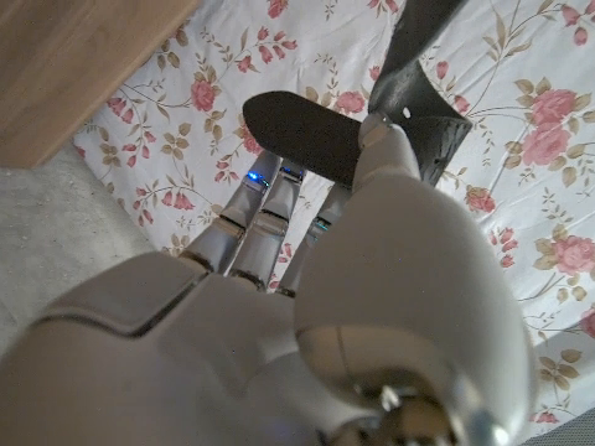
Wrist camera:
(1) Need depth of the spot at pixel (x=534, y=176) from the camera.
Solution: About 41.1 cm from the camera.
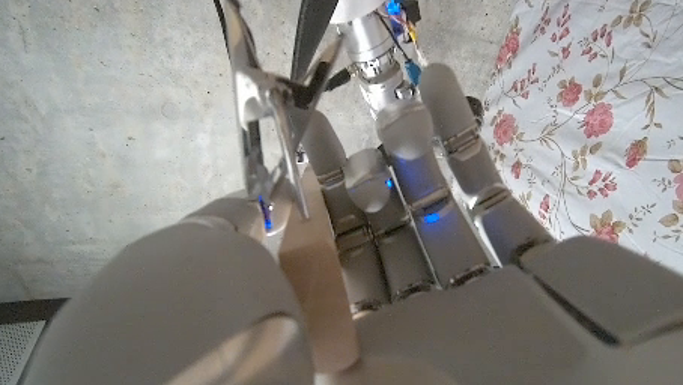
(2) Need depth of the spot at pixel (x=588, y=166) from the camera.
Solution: About 60.6 cm from the camera.
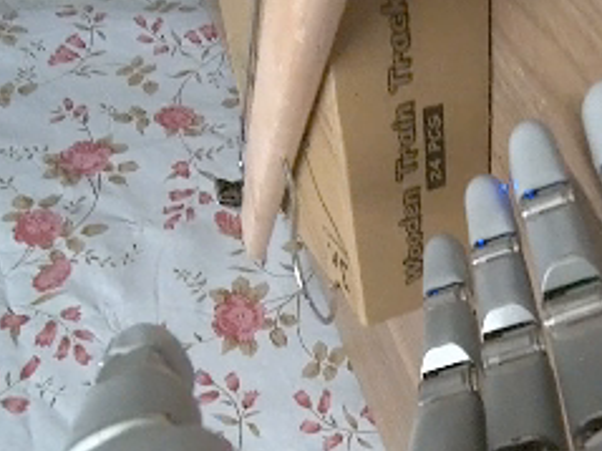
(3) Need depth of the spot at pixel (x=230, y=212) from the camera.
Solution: About 74.2 cm from the camera.
